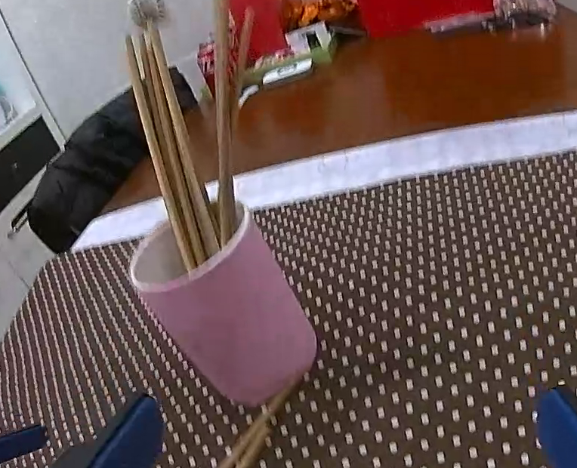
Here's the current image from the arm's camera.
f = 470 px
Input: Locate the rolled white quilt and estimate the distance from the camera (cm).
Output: This photo doesn't show any rolled white quilt.
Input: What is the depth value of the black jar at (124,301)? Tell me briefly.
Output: I can't see the black jar here.
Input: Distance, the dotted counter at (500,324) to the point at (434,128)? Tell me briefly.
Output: About 28.8 cm, straight-line.
